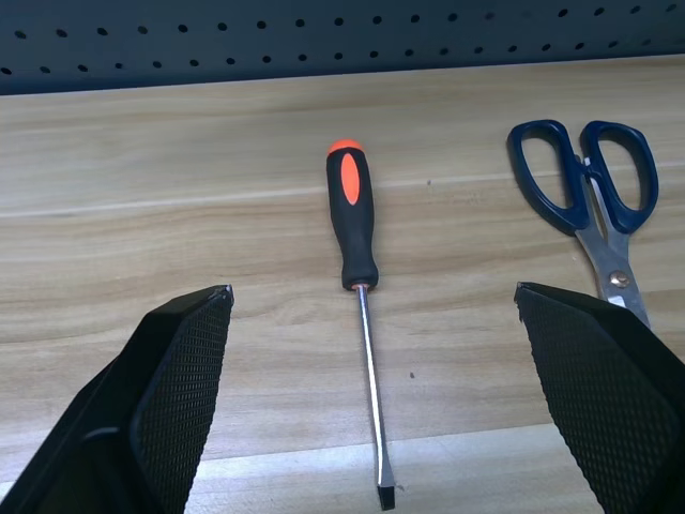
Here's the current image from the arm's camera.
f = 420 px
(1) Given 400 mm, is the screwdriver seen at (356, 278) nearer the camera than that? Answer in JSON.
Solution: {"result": true}
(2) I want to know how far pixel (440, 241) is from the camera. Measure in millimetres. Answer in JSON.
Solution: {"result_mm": 234}
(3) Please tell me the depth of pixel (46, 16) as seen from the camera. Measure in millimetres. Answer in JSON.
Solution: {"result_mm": 271}
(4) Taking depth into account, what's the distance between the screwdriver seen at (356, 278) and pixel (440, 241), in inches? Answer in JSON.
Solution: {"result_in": 2}
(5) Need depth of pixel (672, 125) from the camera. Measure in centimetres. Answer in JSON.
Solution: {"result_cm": 27}
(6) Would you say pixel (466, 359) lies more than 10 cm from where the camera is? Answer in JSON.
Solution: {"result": true}
